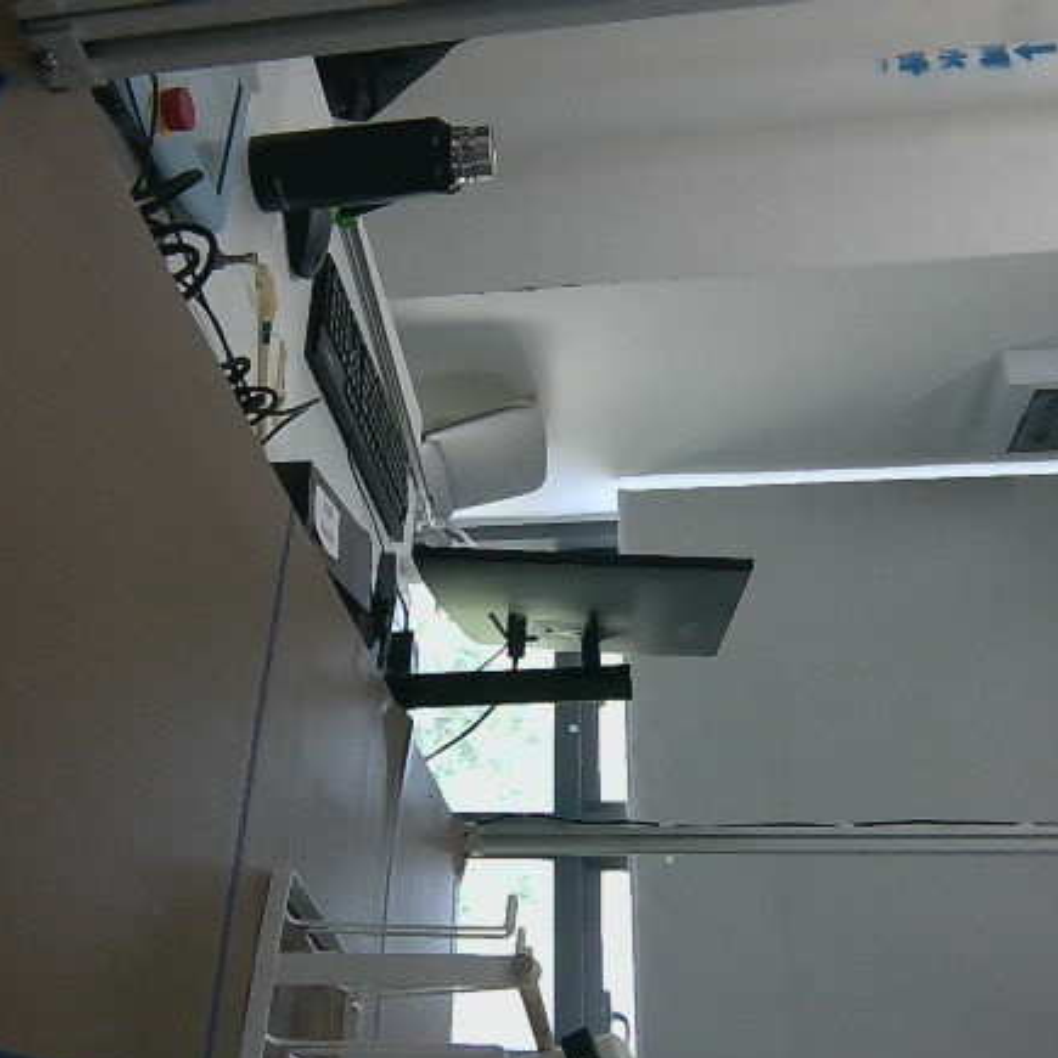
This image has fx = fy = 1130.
Physically, the dark flask is about 22.4 cm in length.
The dark flask appears at a camera distance of 102.8 cm.
Measured across, the dark flask comes to 7.0 cm.
The real-world distance between the black keyboard at pixel (356,395) and the dark flask at pixel (426,156) is approximately 36.9 cm.
